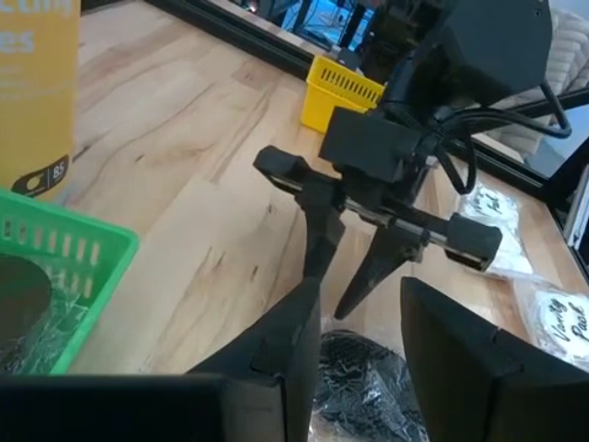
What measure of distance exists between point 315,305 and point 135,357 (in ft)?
0.582

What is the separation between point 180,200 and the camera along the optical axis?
328 mm

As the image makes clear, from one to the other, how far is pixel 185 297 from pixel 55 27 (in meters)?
0.162

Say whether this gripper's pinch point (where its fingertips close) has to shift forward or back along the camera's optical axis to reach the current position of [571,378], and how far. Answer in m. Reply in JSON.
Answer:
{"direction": "back", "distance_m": 0.056}

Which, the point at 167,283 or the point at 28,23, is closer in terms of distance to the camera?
the point at 28,23

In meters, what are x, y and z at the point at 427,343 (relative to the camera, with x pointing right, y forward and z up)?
(0.028, 0.082, -0.026)

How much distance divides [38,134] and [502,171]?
0.627 m

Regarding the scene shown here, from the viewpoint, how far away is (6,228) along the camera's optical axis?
8.32 inches

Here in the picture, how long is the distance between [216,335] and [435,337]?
0.198 meters

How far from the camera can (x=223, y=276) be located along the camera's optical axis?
0.289 meters

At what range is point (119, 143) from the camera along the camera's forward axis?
13.82 inches

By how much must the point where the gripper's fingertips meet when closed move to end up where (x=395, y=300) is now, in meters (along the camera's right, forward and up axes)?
(0.067, 0.228, -0.048)

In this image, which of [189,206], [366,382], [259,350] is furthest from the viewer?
[189,206]

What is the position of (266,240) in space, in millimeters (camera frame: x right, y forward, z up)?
(-22, 332, -16)

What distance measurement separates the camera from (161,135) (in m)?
0.380

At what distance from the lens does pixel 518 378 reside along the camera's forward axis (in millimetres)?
54

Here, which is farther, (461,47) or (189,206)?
(189,206)

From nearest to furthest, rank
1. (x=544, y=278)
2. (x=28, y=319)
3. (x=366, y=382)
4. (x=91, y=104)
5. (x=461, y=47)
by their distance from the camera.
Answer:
(x=28, y=319)
(x=461, y=47)
(x=366, y=382)
(x=91, y=104)
(x=544, y=278)

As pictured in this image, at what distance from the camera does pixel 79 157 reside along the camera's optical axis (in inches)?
12.65

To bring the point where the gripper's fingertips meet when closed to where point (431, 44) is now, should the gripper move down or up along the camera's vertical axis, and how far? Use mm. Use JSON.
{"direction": "up", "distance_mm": 124}

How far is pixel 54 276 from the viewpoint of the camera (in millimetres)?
224

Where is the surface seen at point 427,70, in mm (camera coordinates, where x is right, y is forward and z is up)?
(82, 239, 93)

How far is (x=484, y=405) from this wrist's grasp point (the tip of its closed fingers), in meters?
0.050

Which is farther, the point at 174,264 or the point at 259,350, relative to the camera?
the point at 174,264

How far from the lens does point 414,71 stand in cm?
25.4

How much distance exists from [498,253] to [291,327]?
1.321ft

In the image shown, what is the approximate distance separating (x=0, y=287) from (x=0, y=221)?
0.129 ft
